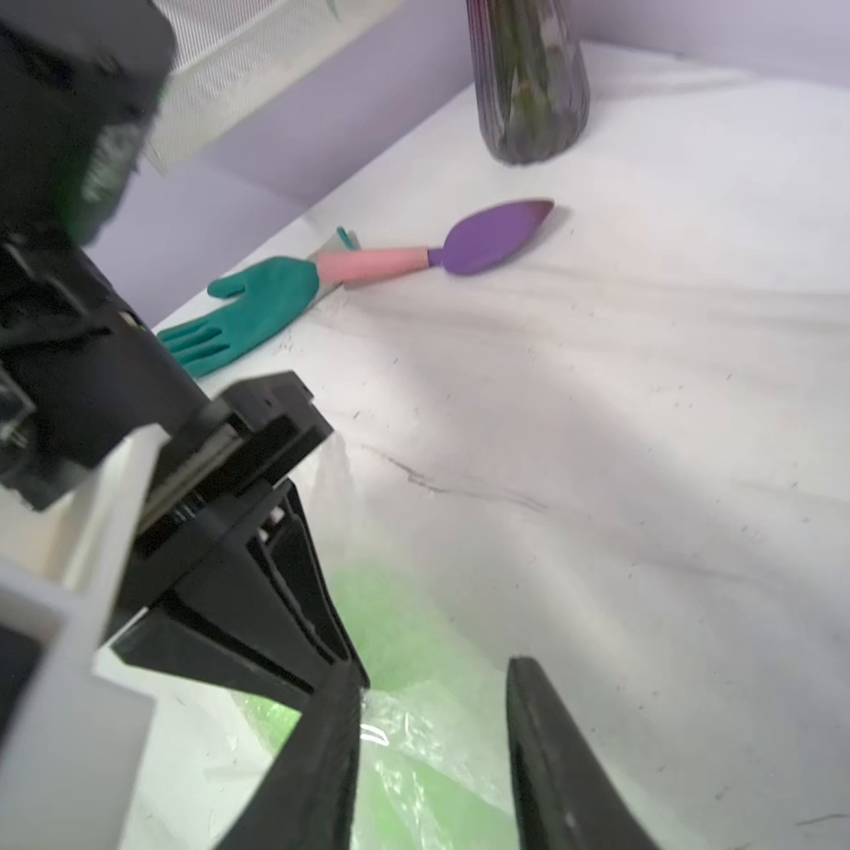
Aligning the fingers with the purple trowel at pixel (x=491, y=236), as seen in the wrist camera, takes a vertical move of 34 mm up.
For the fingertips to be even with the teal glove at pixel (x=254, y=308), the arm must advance 402 mm.
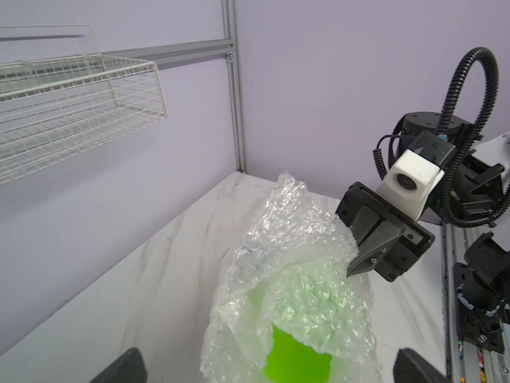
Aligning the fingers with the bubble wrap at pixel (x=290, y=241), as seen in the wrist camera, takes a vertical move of 10 mm up.
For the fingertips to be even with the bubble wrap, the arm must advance 67 mm.
